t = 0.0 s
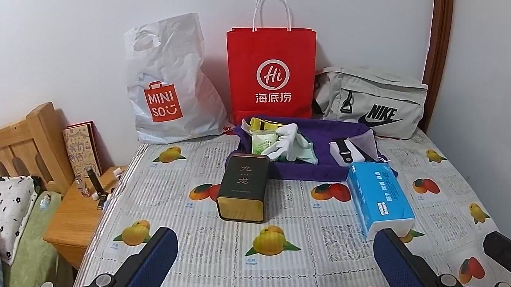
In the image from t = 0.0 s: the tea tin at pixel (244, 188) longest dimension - 0.13 m
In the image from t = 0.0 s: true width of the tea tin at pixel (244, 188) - 0.08 m
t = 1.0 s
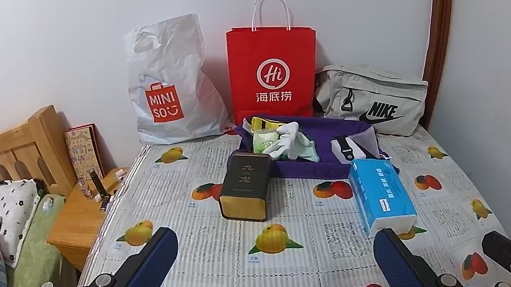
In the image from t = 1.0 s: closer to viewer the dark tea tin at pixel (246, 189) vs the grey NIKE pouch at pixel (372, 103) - the dark tea tin
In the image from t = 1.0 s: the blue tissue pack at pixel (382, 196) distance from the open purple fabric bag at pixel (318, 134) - 0.30 m
